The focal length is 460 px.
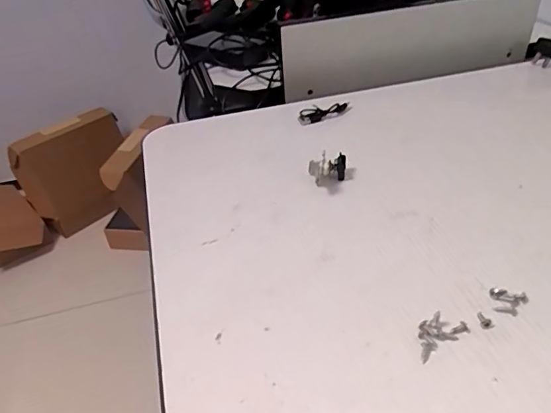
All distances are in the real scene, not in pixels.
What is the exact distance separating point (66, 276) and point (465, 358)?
54.38 inches

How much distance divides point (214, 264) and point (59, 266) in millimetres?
1275

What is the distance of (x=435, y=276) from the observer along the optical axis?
336 millimetres

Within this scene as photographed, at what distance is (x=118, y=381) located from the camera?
140.8cm

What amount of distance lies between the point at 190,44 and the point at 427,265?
0.577 m

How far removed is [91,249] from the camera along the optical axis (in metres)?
1.470

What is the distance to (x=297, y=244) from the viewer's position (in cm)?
37.0

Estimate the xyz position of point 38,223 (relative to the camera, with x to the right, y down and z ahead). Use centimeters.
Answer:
(-78.7, 5.6, 152.3)

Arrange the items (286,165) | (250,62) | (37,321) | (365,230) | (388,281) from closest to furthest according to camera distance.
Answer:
(388,281) → (365,230) → (286,165) → (250,62) → (37,321)

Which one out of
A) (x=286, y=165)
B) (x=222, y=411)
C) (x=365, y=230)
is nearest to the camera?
(x=222, y=411)

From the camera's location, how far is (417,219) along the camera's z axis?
15.46 inches

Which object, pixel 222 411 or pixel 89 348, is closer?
pixel 222 411

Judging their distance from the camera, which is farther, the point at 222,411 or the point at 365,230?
the point at 365,230

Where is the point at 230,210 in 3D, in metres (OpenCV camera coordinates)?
(-0.041, 0.003, 0.413)

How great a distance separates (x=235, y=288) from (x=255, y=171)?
0.164 m

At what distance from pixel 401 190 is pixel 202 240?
18.8 centimetres

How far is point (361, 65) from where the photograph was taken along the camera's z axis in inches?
25.95

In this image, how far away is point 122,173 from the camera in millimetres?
1323

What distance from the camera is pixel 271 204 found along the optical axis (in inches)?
16.58

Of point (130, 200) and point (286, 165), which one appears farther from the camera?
point (130, 200)

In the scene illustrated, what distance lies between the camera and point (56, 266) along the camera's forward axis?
1451 mm

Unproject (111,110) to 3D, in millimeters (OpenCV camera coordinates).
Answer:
(-577, -337, 1616)

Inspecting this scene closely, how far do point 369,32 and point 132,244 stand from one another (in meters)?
1.083
